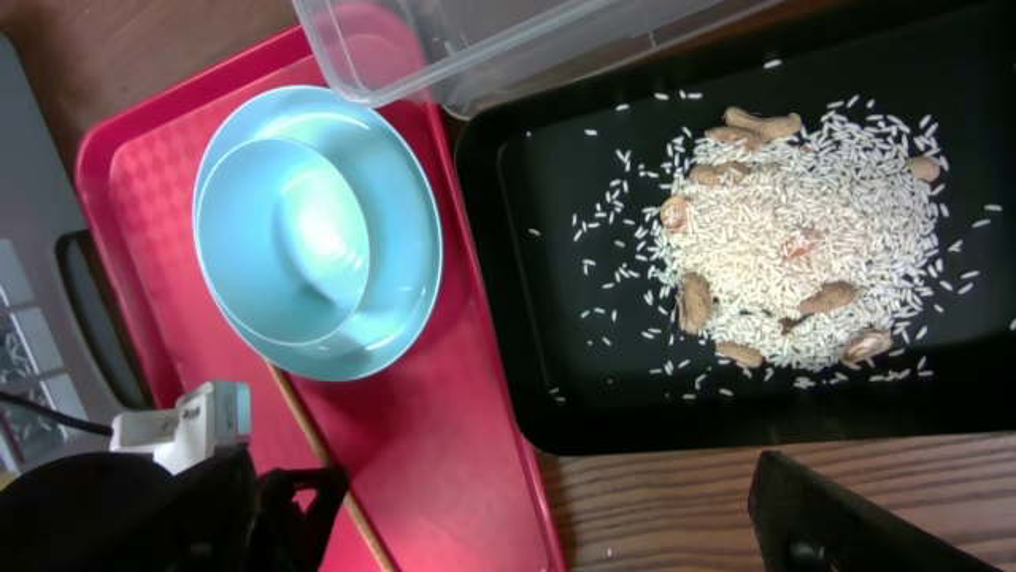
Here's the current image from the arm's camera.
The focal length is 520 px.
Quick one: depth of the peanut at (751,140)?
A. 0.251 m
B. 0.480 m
A.
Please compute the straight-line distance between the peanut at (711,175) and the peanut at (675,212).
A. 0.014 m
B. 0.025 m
B.
